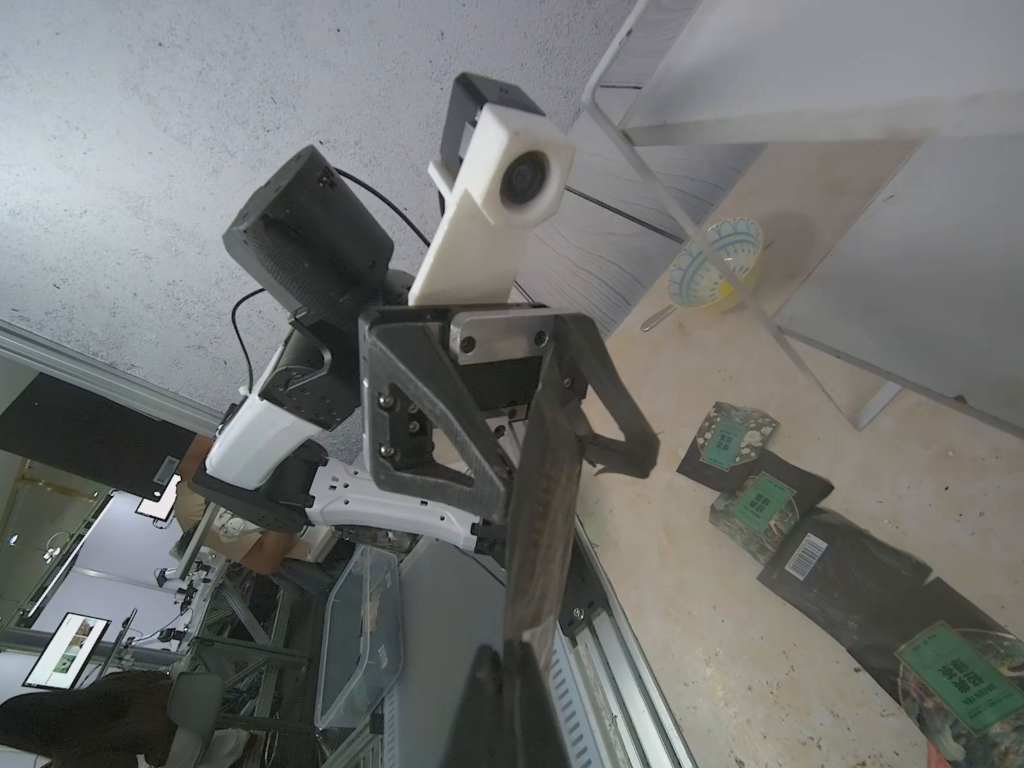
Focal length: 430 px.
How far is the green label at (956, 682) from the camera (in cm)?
25.5
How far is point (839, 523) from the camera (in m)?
0.353
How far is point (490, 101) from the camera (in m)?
0.151
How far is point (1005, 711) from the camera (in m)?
0.250
